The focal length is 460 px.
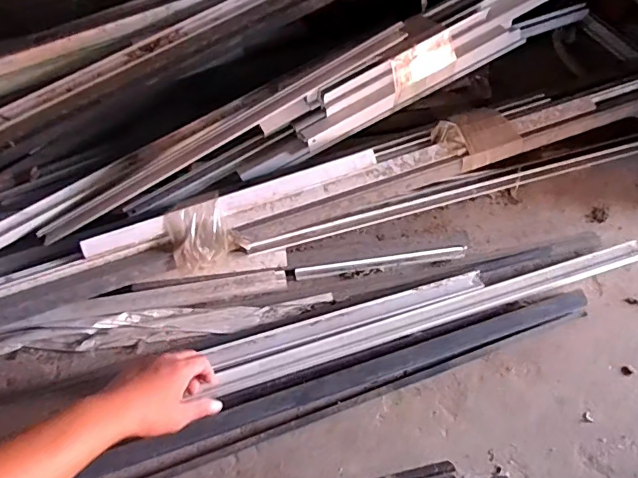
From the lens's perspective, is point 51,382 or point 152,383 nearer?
point 152,383

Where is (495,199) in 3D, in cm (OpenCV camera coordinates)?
(30.0, -6.7, 78.1)

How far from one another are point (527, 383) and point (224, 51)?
0.68 meters

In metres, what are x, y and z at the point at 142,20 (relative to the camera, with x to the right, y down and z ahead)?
(-0.285, -0.355, 0.742)

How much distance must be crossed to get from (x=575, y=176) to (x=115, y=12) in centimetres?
82.9

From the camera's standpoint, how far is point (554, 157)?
79.4 centimetres

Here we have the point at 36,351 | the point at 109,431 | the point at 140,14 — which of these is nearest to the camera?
the point at 109,431

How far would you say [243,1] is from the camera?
2.467ft

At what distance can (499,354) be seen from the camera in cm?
65.8

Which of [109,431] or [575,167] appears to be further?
[575,167]

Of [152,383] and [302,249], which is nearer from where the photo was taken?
[152,383]

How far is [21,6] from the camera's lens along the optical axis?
2.727 ft

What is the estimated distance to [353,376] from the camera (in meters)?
0.63

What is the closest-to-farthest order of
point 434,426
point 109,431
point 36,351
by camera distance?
point 109,431, point 434,426, point 36,351

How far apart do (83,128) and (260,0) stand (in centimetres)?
35.8

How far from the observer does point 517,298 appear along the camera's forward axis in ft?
2.25

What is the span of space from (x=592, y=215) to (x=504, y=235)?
0.16 metres

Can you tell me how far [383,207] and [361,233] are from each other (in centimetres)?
6.6

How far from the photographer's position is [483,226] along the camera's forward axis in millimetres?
762

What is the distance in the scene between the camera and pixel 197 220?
0.64 m

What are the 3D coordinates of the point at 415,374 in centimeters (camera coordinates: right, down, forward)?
(13.3, 18.9, 63.7)

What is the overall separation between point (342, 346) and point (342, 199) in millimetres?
215

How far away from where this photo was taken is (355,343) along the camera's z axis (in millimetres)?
647
